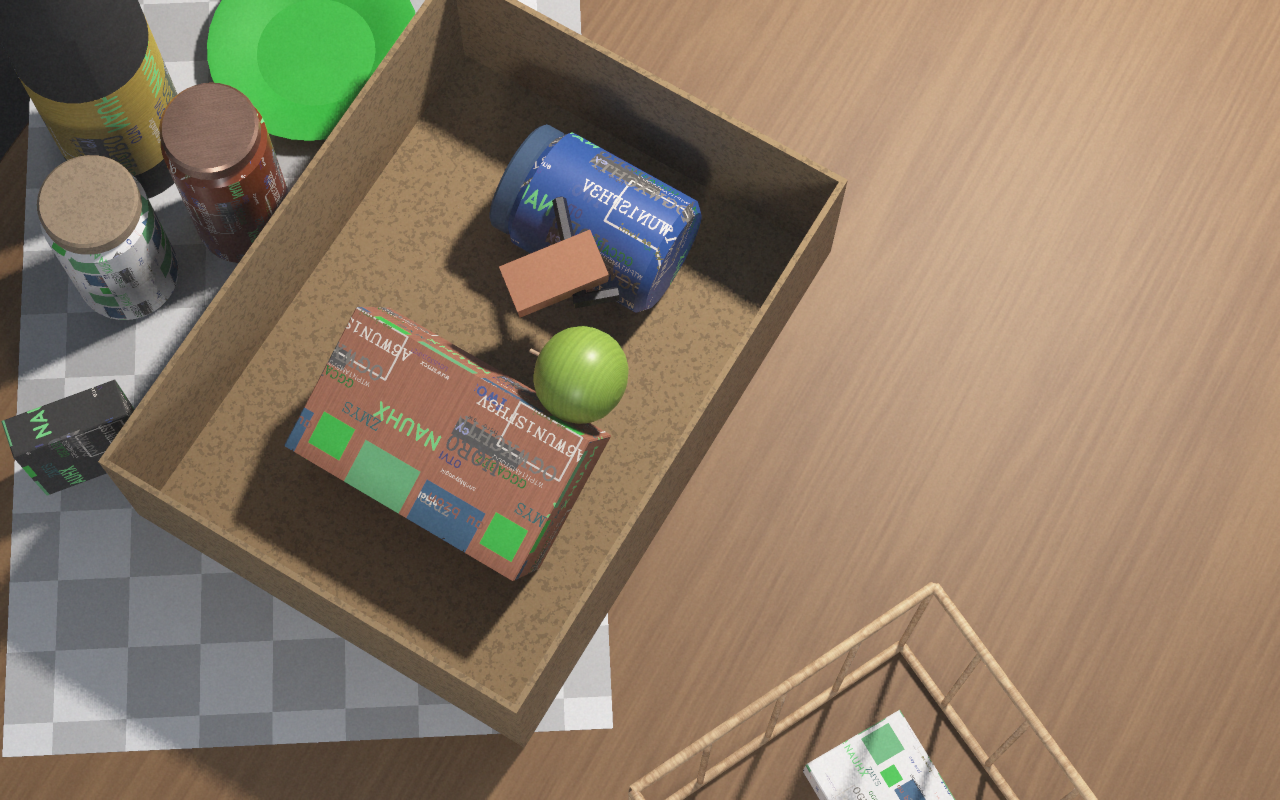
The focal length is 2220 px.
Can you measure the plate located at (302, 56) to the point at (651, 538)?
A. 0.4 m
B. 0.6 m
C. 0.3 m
A
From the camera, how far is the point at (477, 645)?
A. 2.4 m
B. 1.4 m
B
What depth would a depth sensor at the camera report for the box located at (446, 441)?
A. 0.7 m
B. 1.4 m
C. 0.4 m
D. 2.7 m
B
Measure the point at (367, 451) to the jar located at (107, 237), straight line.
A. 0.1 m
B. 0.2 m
B
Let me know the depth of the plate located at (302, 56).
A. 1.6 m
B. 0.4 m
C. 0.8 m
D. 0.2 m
A
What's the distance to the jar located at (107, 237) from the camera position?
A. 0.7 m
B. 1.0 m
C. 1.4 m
C
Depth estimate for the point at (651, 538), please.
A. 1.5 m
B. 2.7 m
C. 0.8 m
A
